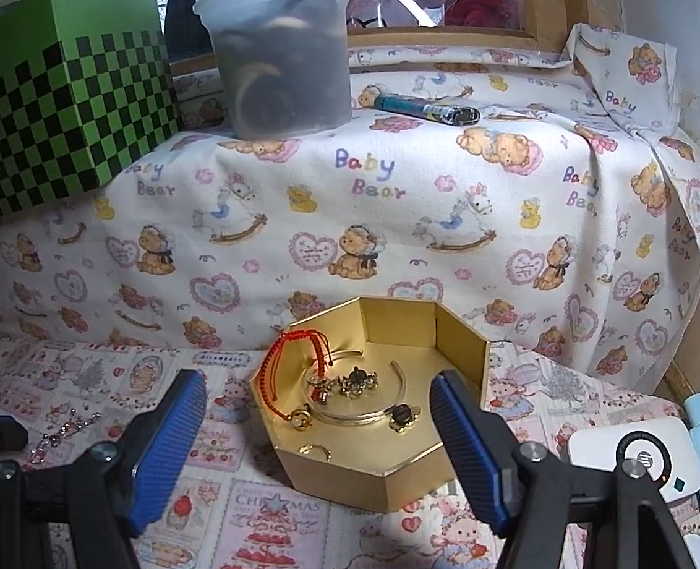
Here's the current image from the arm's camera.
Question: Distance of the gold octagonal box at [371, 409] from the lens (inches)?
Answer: Close to 8.2 inches.

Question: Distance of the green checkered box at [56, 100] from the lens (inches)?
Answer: Close to 5.6 inches.

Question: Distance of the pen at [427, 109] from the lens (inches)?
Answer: Close to 8.0 inches.

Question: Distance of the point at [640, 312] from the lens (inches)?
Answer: Close to 9.5 inches.

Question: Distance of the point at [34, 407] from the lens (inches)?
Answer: Close to 8.2 inches.

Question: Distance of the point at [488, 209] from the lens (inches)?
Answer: Close to 7.6 inches.

